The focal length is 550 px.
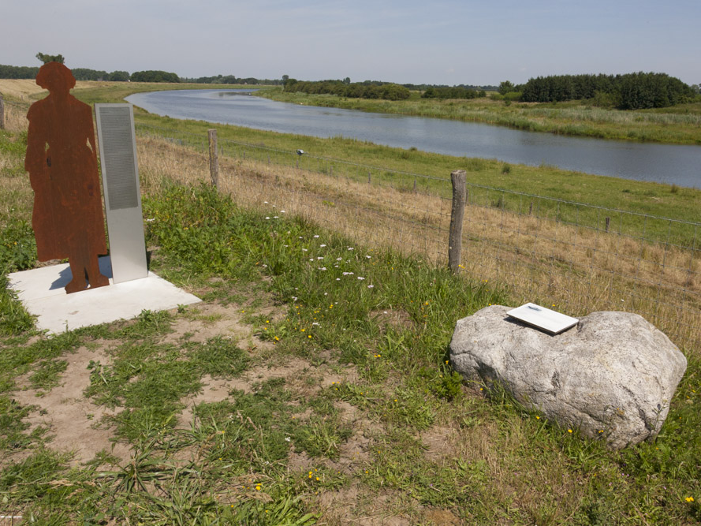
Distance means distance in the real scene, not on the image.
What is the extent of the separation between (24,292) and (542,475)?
5.34m

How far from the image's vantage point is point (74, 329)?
5000 mm

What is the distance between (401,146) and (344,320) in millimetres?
33467

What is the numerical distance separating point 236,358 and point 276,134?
113 ft

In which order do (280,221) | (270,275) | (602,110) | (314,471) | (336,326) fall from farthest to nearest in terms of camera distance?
(602,110)
(280,221)
(270,275)
(336,326)
(314,471)

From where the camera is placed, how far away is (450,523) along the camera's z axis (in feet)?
9.54

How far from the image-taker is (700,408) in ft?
12.8

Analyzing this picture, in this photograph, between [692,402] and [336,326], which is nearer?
[692,402]

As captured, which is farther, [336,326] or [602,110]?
[602,110]

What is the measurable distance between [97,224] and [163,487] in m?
3.71

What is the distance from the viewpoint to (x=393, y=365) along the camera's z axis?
176 inches

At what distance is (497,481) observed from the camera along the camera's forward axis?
125 inches

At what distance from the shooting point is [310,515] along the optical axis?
2.83 m

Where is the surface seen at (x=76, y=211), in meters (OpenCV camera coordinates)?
(-2.90, -0.54, 5.77)

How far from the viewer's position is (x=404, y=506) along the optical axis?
9.85 ft

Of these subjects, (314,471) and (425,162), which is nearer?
(314,471)

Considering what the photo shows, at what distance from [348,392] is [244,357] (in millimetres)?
999

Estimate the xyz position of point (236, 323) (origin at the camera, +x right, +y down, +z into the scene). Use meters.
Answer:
(-1.09, 0.58, 5.24)

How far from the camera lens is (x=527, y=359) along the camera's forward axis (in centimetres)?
377

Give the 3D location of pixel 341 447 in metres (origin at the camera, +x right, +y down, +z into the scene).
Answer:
(-0.06, 1.17, 3.48)

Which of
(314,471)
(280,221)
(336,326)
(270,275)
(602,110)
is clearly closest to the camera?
(314,471)

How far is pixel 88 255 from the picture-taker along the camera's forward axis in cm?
593

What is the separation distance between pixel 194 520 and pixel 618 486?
238 centimetres
